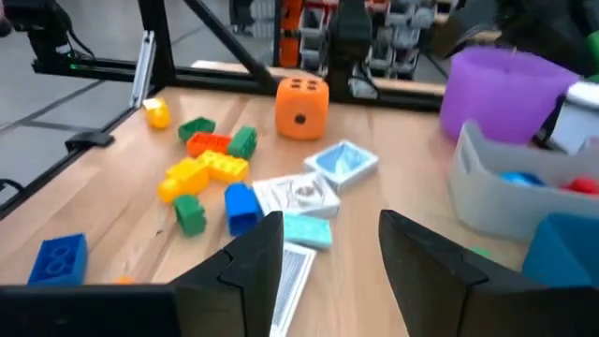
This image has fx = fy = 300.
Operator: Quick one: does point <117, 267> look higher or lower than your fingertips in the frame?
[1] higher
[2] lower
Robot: 2
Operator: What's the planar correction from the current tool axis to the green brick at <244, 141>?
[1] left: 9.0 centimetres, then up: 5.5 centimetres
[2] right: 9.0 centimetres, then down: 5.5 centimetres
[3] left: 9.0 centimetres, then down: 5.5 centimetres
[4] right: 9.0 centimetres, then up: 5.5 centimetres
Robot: 3
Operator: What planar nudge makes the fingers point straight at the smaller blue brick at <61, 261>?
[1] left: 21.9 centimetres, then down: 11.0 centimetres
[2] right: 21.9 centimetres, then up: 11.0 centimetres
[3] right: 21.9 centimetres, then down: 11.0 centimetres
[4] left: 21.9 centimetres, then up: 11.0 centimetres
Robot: 1
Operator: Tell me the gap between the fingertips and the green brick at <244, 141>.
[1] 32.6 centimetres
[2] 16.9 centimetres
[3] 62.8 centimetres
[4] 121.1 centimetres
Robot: 1
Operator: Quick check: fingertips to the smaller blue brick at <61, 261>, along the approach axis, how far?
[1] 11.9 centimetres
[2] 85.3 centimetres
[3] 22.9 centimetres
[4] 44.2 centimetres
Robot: 1
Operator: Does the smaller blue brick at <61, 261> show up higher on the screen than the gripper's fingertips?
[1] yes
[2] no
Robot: 2
